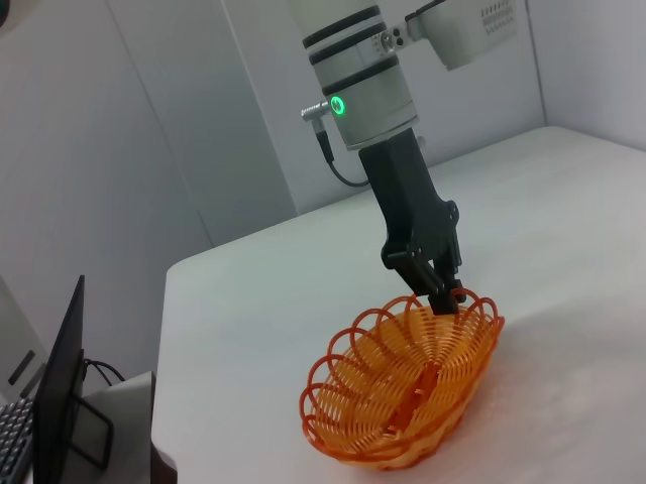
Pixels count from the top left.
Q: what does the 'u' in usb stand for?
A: universal
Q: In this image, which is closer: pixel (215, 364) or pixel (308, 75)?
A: pixel (215, 364)
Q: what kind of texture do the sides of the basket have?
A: they have a woven, wicker-like texture.
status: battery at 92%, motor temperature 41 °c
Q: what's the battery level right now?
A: the battery is at 92%.
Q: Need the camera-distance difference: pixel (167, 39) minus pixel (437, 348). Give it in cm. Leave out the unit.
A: 64.9
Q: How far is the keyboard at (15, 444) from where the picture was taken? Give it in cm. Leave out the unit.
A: 90.9
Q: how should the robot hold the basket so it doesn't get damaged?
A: grip the rim gently so the thin loops don't bend or snap.
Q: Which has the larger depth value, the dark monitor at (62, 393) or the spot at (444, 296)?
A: dark monitor
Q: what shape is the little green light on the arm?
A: it's a small ring shape.
